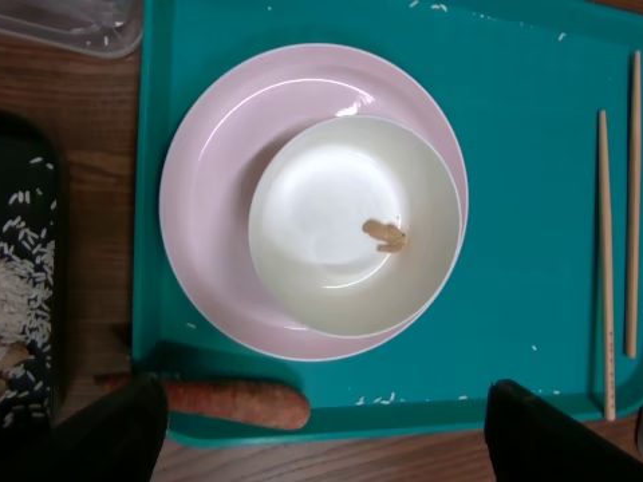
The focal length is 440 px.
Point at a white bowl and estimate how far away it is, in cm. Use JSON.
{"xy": [358, 172], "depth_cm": 27.2}
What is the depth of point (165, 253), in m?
0.256
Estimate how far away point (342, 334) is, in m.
0.246
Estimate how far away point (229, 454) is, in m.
0.290
